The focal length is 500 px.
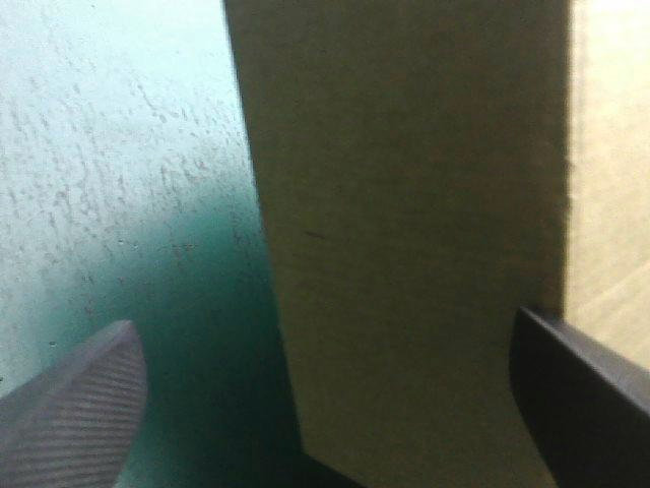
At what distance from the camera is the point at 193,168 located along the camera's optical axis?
38.5 centimetres

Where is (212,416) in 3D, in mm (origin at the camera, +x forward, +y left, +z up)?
(329, 70, -129)

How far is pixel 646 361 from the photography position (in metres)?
0.154

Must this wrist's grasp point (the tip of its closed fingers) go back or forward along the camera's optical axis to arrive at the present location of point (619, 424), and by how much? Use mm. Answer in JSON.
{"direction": "back", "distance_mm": 40}

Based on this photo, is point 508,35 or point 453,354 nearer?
point 508,35

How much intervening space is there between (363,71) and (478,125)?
0.034 meters

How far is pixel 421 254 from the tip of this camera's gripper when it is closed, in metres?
0.037

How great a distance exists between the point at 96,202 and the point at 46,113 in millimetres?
67

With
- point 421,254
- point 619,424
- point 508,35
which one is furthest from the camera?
point 421,254

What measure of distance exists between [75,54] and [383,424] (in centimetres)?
33.0

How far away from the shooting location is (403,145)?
12.9cm

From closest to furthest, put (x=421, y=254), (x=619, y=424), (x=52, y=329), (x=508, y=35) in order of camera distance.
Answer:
(x=619, y=424) → (x=508, y=35) → (x=421, y=254) → (x=52, y=329)

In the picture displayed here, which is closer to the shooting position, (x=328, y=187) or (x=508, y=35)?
(x=508, y=35)

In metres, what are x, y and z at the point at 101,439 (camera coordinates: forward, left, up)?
(0.099, 0.043, -0.043)

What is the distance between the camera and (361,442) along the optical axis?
17.6cm

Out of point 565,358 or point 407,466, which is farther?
point 407,466

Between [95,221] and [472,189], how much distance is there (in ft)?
0.901

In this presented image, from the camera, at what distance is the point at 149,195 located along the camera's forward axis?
1.166ft

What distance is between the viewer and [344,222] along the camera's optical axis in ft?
0.492

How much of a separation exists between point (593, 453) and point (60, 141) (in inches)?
13.29

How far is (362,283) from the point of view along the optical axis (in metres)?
0.153

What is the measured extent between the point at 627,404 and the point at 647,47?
0.083 meters

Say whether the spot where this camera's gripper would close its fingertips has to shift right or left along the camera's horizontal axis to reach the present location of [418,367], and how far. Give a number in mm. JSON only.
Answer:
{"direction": "right", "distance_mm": 27}

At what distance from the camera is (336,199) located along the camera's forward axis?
0.150 metres

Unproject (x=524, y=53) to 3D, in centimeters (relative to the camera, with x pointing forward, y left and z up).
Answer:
(10.4, -4.2, 3.4)

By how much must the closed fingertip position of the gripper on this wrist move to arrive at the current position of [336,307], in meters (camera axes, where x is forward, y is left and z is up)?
(0.043, -0.004, 0.003)

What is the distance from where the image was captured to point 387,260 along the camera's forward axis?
14.3cm
